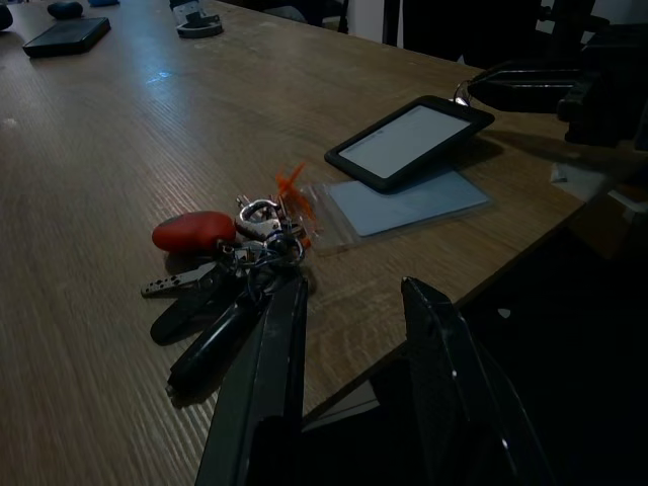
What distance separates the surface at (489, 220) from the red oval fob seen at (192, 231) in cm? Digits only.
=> 16.6
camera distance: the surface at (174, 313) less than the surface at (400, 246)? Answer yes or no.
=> yes
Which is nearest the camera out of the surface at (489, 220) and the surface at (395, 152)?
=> surface at (489, 220)
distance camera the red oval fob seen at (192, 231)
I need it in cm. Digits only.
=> 20.9
